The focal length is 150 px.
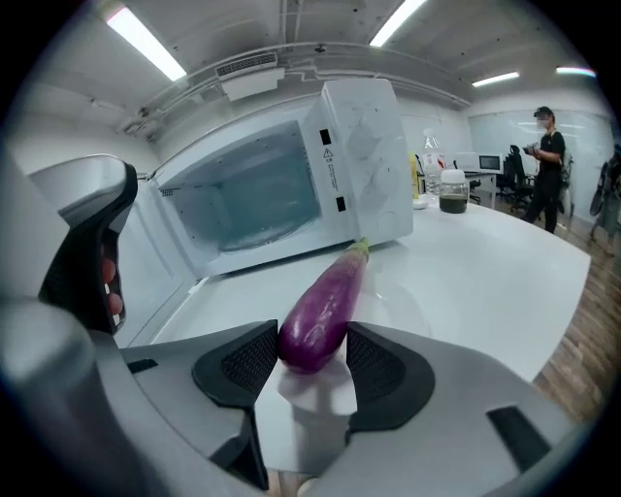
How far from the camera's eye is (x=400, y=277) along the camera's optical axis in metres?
0.16

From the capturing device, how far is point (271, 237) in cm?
29.5

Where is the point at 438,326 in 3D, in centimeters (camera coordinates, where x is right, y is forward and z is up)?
(10.7, 9.3, -6.5)

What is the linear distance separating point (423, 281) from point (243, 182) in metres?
0.53

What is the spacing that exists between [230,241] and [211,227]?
0.233 feet

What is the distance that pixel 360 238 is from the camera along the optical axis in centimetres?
21.6

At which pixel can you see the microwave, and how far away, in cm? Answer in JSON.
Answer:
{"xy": [253, 195], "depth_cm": 45.6}

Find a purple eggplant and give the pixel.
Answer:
[325,302]

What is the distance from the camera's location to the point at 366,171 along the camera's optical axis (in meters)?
0.17

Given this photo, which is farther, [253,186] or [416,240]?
[253,186]

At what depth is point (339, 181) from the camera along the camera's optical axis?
20.4 centimetres

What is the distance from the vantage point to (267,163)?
397mm

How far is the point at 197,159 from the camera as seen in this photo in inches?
6.94

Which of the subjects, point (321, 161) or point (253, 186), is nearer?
point (321, 161)

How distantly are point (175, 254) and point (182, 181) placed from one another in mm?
152

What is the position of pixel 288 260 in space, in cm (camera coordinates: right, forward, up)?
(-4.3, 27.2, -2.0)

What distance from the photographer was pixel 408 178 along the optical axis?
0.566ft

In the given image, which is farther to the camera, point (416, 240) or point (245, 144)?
point (416, 240)

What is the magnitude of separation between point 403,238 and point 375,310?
0.17 meters
